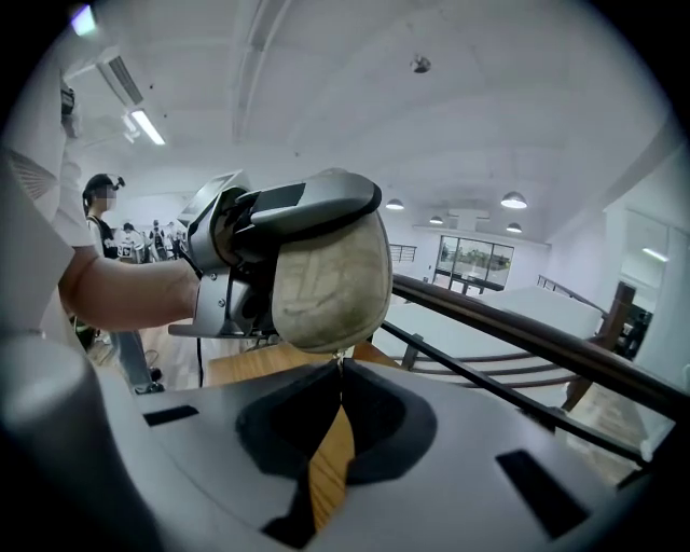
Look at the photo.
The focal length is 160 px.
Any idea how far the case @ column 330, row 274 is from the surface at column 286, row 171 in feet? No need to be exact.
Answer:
About 16ft
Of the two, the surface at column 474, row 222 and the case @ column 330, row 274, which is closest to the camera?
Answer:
The case @ column 330, row 274
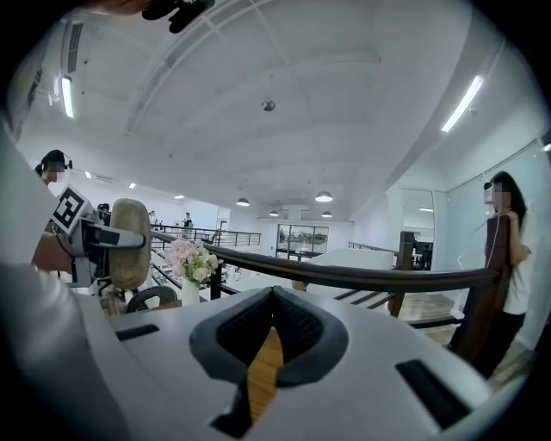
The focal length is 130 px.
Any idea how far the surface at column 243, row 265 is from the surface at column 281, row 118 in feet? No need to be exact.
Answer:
About 10ft
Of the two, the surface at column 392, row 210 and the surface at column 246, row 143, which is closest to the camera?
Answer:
The surface at column 392, row 210
